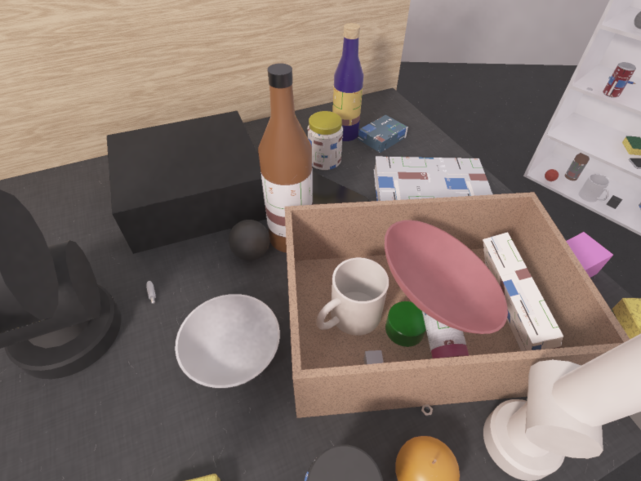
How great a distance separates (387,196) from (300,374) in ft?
1.338

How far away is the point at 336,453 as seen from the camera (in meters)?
0.375

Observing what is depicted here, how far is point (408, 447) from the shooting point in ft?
1.454

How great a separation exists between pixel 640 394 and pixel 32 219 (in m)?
0.516

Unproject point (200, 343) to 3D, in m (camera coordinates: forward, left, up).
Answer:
(0.568, 0.167, -0.143)

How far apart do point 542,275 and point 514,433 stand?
0.243 meters

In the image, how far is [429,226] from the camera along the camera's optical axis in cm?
57.5

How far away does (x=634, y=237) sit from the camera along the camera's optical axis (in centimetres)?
185.3

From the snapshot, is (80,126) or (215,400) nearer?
(215,400)

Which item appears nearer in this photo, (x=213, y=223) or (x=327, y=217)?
(x=327, y=217)

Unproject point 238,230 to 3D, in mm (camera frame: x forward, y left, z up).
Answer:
(638, 128, 15)

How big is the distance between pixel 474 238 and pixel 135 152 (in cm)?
60.0

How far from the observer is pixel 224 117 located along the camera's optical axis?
792mm

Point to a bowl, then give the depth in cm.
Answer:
(227, 340), 57.8 cm

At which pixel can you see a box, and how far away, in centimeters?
(184,180), 66.7 centimeters

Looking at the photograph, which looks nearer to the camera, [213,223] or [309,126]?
[213,223]

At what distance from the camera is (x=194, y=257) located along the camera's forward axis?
68.3 centimetres

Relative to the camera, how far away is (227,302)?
588mm

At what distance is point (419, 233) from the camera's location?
0.570 m
